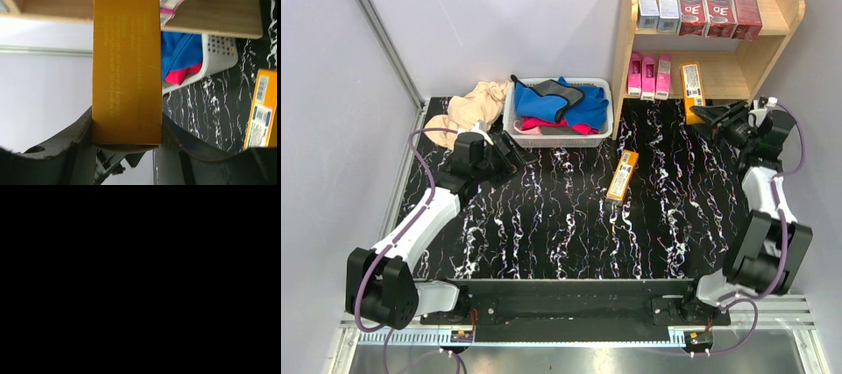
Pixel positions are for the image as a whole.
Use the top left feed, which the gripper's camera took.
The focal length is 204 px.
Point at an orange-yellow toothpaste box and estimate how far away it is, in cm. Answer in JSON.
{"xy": [126, 51], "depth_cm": 11.8}
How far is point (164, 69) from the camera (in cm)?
46.7
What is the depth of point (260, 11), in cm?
37.9
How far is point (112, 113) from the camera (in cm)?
11.5
